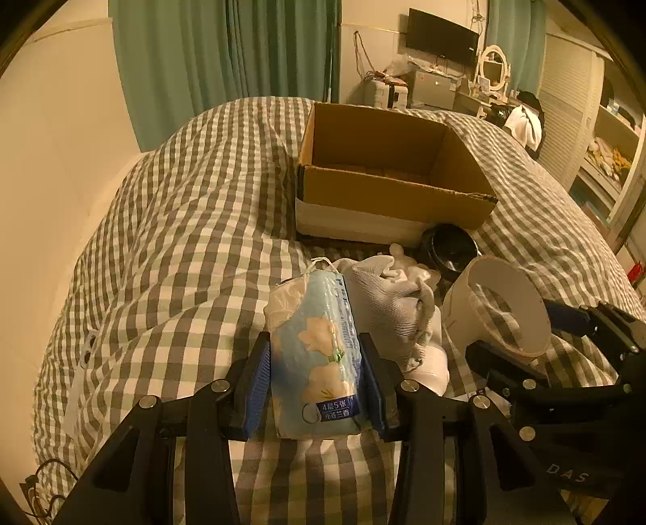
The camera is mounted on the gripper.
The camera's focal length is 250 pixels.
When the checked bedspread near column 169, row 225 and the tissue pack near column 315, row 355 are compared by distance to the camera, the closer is the tissue pack.
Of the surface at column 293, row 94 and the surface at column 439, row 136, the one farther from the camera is the surface at column 293, row 94.
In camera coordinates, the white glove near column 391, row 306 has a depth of 147 millimetres.
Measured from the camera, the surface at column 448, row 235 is 243 millimetres away.
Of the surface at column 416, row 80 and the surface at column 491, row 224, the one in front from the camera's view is the surface at column 491, row 224.
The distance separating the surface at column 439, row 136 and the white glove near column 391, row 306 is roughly 340 millimetres.
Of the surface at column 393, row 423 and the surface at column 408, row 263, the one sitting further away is the surface at column 408, row 263.
